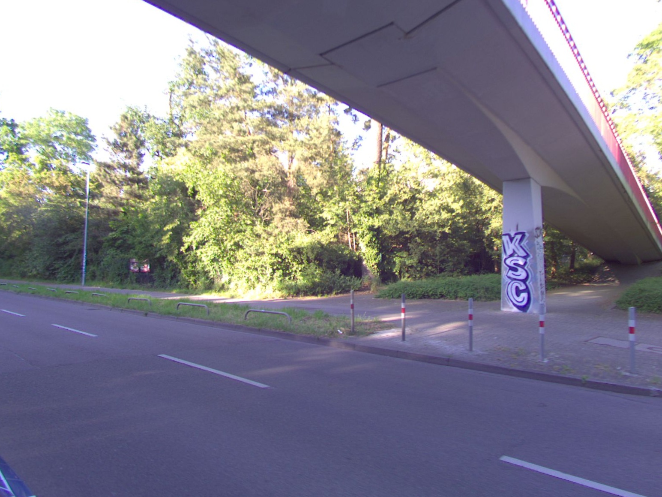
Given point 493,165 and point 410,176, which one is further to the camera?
point 410,176

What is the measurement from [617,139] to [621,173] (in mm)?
1178

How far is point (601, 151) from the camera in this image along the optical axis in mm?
11976

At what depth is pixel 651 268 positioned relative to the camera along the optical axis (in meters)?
30.6

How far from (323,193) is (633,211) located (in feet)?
46.2

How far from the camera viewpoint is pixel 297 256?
1896cm

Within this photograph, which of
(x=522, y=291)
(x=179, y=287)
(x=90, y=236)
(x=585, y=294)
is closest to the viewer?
(x=522, y=291)

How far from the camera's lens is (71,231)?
113 feet

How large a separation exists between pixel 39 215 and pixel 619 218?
40042 millimetres

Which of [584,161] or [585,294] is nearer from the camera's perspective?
[584,161]

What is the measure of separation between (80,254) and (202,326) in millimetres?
26252

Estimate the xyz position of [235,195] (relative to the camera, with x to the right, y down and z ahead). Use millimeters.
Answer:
(-4837, -2606, 21515)

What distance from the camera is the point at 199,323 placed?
12401mm

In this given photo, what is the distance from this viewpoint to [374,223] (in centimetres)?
2122

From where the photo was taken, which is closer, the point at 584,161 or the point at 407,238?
the point at 584,161

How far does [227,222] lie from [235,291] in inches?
131

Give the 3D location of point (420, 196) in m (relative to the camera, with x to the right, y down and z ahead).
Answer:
(4.67, -2.64, 22.25)

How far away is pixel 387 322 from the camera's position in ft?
37.4

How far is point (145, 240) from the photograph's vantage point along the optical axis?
25279mm

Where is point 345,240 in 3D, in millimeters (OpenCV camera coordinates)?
(847, -453, 24145)

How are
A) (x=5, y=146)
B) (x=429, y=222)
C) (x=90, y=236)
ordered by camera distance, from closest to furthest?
(x=429, y=222) → (x=90, y=236) → (x=5, y=146)

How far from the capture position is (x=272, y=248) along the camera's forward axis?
776 inches

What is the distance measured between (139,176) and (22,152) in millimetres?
32343
